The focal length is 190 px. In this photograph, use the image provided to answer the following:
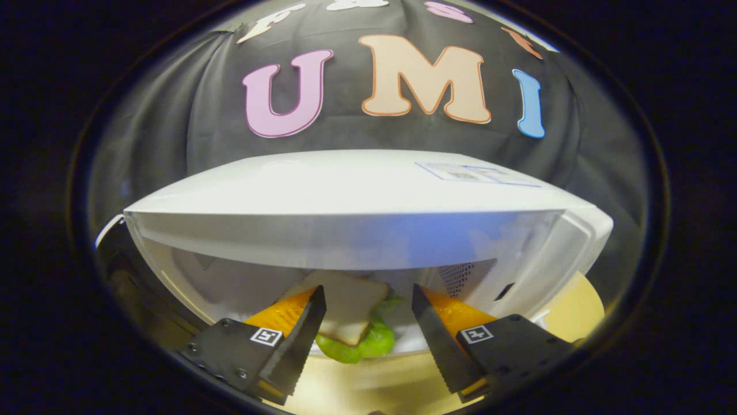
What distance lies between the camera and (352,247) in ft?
0.22

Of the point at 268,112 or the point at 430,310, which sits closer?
the point at 430,310

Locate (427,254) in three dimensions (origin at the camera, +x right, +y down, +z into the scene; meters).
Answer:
(0.024, 0.019, 0.070)

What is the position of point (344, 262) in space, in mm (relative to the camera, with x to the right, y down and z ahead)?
(-10, 22, 70)

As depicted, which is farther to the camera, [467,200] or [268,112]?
[268,112]

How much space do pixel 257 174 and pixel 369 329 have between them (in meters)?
0.20

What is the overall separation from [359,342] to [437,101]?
21.88 inches

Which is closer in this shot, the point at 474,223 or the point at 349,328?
the point at 474,223

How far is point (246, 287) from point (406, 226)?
0.28 metres

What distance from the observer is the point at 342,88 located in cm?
36.6

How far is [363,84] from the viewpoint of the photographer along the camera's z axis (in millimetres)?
358

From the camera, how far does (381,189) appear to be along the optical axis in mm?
80

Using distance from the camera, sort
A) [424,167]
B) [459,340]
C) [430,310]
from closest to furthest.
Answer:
[459,340]
[430,310]
[424,167]

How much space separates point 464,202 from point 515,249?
1.90 inches

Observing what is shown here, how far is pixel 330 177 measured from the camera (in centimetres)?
10.3

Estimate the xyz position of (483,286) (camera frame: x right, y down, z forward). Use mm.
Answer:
(71, 52, 90)

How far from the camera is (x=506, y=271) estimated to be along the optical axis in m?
0.08

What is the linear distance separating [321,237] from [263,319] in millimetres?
79

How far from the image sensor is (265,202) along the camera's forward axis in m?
0.07

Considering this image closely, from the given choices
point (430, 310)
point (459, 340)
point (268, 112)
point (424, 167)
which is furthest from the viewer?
point (268, 112)

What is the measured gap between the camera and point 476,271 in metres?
0.10

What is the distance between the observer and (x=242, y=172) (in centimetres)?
14.2

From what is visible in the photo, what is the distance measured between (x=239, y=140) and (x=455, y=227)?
0.64m
